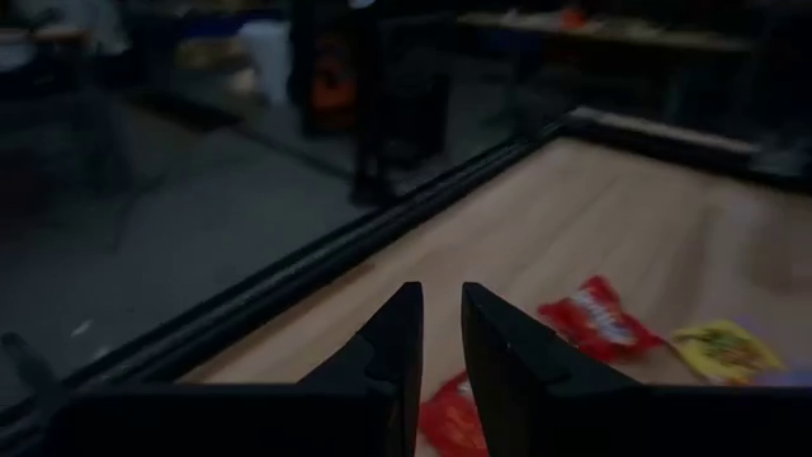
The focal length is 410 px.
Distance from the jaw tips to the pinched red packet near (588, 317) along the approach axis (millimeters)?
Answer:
Still 197 millimeters.
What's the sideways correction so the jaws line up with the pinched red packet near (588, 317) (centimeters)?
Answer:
Around 13.7 centimeters right.
